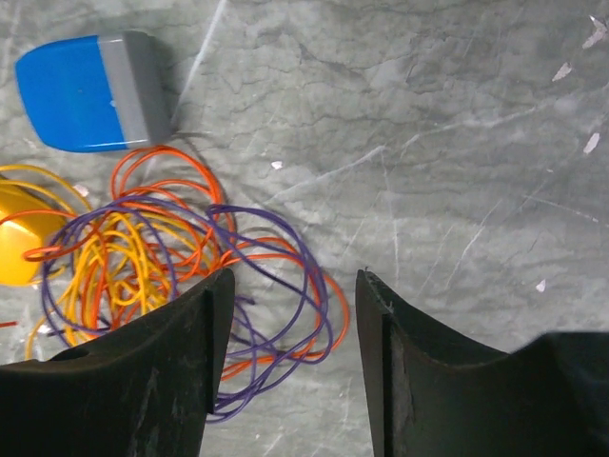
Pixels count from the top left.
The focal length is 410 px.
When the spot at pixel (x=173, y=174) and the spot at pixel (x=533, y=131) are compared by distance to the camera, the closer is the spot at pixel (x=533, y=131).
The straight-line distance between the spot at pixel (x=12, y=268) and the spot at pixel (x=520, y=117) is 23.6 centimetres.
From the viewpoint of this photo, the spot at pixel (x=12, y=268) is 19.7 centimetres away.
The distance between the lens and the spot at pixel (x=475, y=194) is 17.7 centimetres.
